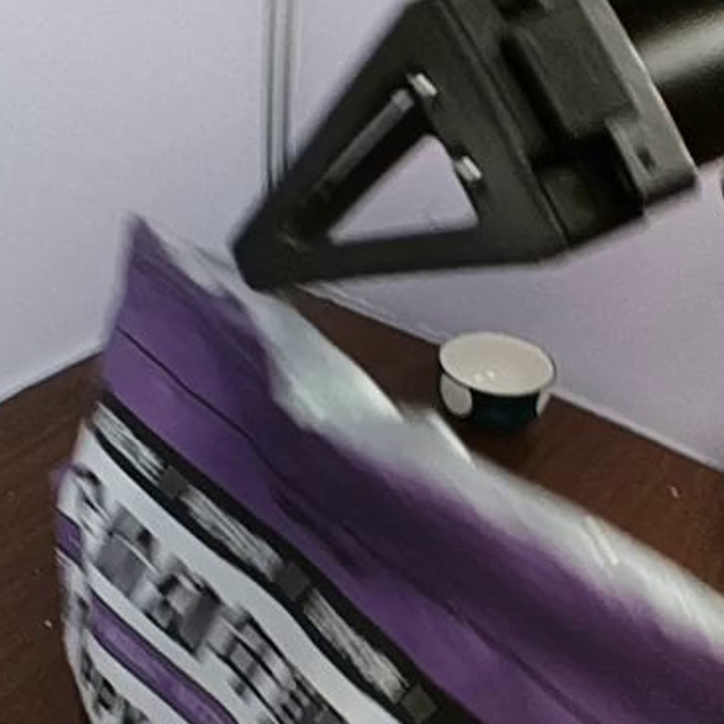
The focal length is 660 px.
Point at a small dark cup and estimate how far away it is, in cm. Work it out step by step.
Location: (498, 377)
Edges: (440, 381), (553, 381)
Span in the image = 553 − 440 = 113 px
Actual span ≈ 10.4 cm
Distance from the camera = focal length × actual span ÷ span in the image = 660 × 10.4 ÷ 113 = 60.7 cm
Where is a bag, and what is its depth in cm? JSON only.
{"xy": [300, 577], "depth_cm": 18.4}
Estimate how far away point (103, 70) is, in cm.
58.9
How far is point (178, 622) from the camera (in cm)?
20.5
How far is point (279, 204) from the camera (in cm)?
15.5
